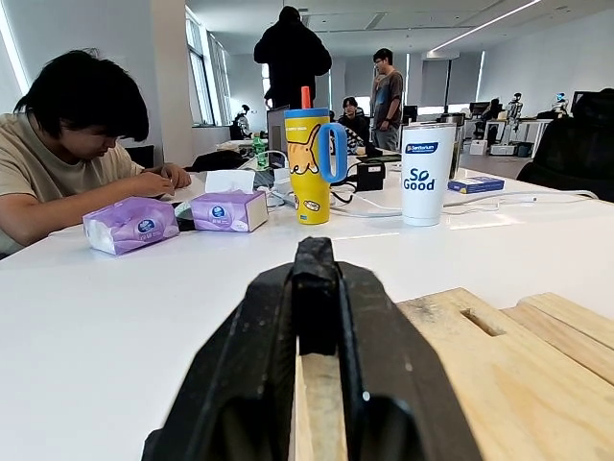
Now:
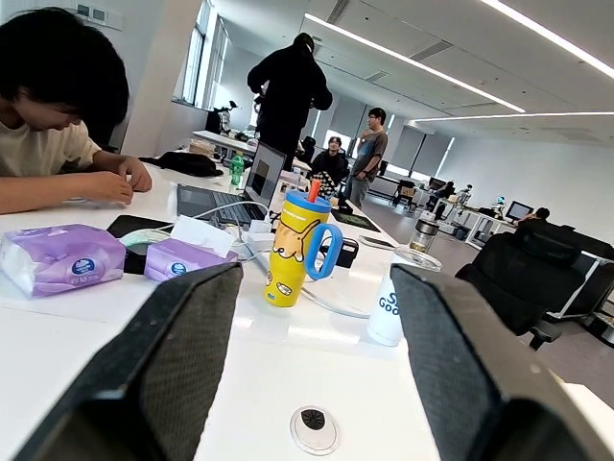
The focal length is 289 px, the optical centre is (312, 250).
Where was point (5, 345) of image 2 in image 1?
[101, 279]
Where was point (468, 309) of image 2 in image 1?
on the gripper
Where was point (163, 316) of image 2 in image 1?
on the gripper
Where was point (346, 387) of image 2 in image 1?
[384, 255]
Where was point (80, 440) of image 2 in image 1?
on the gripper
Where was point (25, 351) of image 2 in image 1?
[116, 279]
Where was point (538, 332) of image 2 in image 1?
out of view
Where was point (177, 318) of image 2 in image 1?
on the gripper
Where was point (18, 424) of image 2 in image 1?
[117, 311]
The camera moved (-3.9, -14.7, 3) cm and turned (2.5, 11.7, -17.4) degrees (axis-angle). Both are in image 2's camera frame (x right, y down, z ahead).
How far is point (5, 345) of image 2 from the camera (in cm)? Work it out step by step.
Same point in image 1: (101, 279)
Lens distortion: small
Corrected for the turn = (101, 279) rotated by (-2.5, -11.7, 17.4) degrees = (-7, 211)
Disparity in y = 211 - 345 = -134 px
Pixels from centre = 211 - 250 = -39 px
Depth = (focal length * move down - pixels from centre * move ahead) / disparity = (289 * (-14.7) - (-39) * 3) / (-134) = (-4248.3 - (-117)) / (-134) = -4131.3 / (-134) = 30.8 cm
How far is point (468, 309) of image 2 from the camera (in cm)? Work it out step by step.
Same point in image 1: it moves with the camera, so can't triangulate
Estimated depth ≈ 6.4 cm
